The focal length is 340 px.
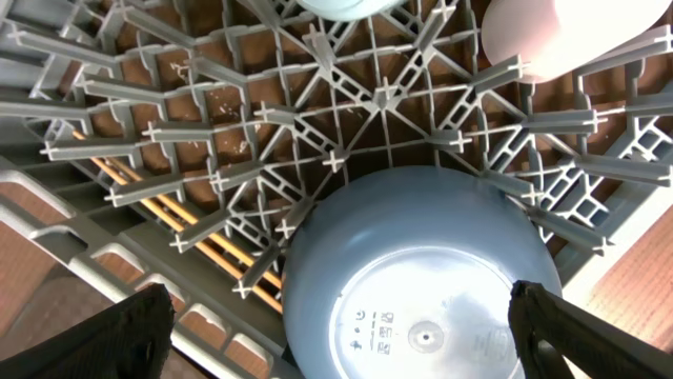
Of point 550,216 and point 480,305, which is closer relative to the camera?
point 480,305

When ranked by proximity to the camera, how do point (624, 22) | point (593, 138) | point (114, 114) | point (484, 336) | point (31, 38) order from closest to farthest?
point (624, 22) < point (484, 336) < point (31, 38) < point (593, 138) < point (114, 114)

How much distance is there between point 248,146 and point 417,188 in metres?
0.16

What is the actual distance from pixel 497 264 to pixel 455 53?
0.552 feet

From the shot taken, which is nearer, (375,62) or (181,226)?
(375,62)

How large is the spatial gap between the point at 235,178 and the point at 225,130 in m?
0.05

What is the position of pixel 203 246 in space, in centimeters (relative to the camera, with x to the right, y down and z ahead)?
(-11.3, 5.1, 29.6)

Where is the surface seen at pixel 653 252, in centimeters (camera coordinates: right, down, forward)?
(26.8, 5.4, 28.3)

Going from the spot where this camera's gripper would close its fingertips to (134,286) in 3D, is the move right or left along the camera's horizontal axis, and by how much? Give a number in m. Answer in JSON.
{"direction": "left", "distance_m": 0.142}

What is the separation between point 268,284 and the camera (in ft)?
1.00

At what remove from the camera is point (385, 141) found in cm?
28.4

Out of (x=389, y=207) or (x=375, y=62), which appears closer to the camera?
(x=389, y=207)

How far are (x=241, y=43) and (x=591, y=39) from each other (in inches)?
9.46

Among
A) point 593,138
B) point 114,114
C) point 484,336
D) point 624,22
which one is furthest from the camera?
point 114,114

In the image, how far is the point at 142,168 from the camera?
310 mm

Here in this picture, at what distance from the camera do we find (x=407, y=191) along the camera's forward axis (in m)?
0.21

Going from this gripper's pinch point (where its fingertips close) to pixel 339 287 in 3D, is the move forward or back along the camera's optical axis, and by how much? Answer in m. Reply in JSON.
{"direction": "forward", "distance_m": 0.109}

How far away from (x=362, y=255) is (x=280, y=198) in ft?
0.41

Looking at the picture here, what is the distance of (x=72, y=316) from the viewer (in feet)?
1.15

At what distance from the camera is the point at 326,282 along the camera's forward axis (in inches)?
8.16

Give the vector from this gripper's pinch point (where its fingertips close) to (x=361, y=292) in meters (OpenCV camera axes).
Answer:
(0.017, 0.027, 0.107)

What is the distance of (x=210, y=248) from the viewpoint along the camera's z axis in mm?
298

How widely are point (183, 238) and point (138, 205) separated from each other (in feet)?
0.34

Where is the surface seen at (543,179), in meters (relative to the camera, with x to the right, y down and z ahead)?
(0.170, -0.007, 0.275)

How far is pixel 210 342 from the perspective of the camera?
26.2 cm

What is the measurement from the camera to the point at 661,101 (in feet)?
0.78

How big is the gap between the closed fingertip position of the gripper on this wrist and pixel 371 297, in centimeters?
11.4
